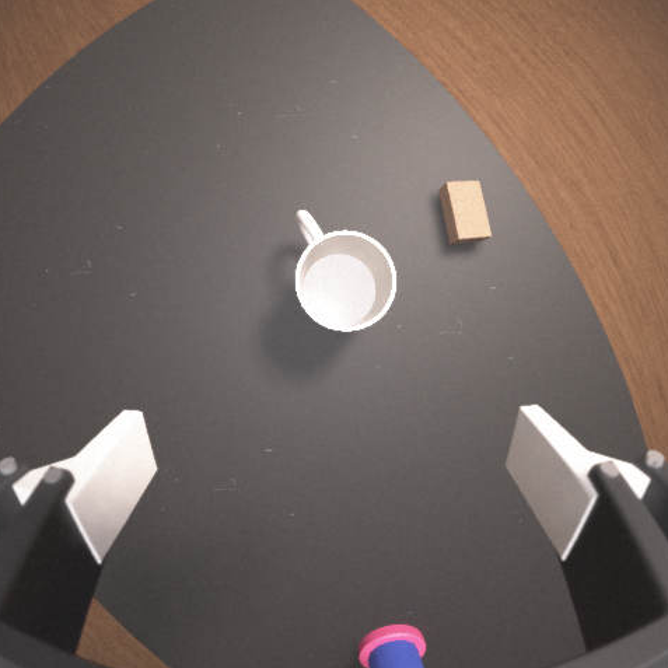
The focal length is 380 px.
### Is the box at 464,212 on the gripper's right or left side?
Right.

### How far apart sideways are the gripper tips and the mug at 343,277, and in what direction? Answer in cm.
Right: 1.5 cm.

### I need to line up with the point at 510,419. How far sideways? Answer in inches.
Right: 8.1 in.

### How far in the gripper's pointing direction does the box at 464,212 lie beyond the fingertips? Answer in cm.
28.6 cm.

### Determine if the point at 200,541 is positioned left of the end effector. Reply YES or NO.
YES.

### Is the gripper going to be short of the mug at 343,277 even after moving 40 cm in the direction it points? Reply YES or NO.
NO.

